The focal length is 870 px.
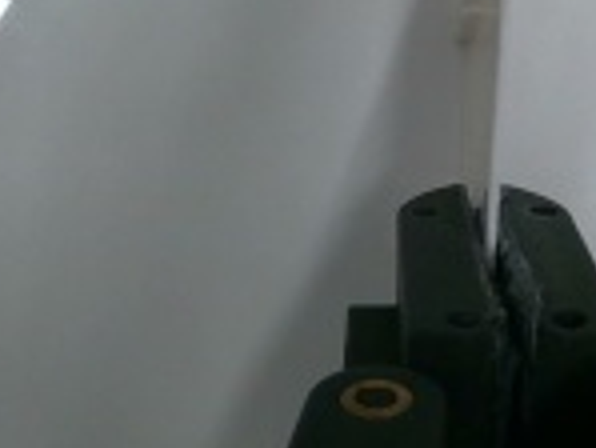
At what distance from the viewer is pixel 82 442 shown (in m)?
0.127

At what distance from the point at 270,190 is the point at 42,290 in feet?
0.115

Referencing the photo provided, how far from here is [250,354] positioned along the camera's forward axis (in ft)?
0.415

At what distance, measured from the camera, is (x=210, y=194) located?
0.128 meters

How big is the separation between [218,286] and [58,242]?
2.4 cm

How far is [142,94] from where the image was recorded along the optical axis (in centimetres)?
12.8

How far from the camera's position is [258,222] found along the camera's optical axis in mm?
127

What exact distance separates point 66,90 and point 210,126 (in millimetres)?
21

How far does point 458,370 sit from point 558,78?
65 mm

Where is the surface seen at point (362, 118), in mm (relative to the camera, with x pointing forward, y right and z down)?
(127, 10, -16)

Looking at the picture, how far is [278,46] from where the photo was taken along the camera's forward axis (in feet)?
0.419

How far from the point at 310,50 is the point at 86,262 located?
44 mm

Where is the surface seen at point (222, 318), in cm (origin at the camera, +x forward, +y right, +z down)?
(12.7, -1.0, 1.3)

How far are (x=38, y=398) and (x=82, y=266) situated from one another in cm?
1.9

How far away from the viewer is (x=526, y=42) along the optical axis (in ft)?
0.412

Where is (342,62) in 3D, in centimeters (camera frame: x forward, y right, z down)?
(12.7, 0.7, -2.4)

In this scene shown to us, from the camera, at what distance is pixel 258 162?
0.127 meters

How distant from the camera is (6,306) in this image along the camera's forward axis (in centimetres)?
12.9
